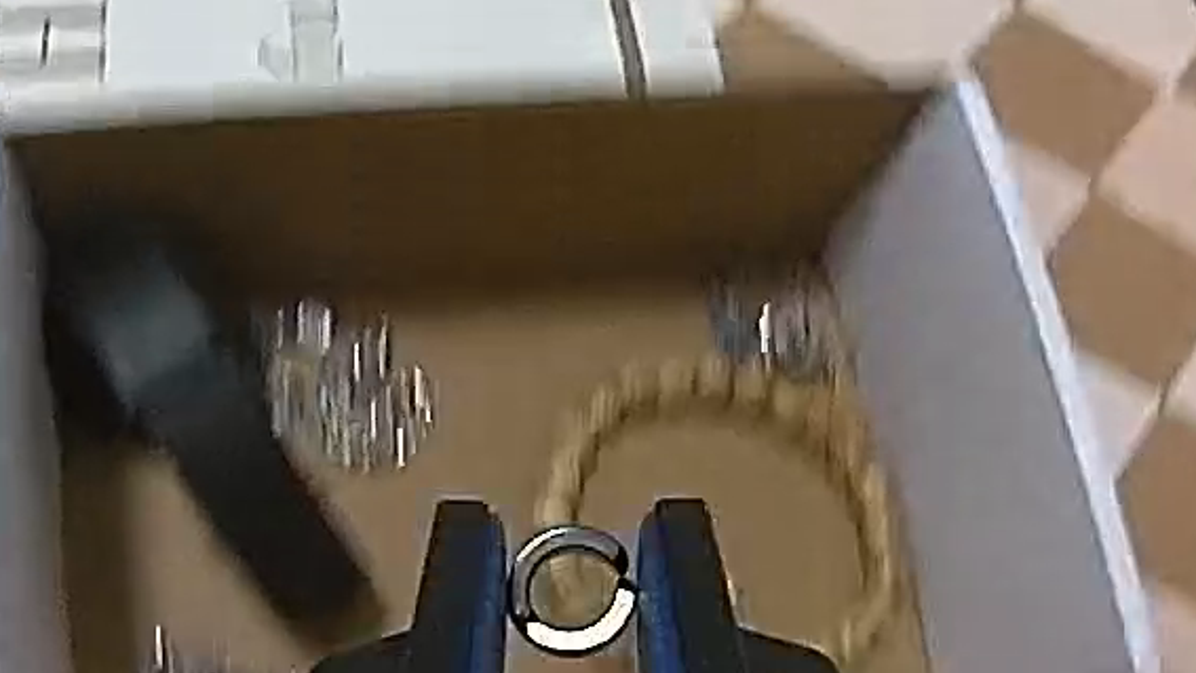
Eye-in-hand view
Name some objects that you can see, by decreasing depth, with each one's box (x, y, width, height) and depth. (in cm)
silver earring: [707, 274, 135, 110]; 28.3 cm
silver earring: [262, 300, 173, 170]; 25.7 cm

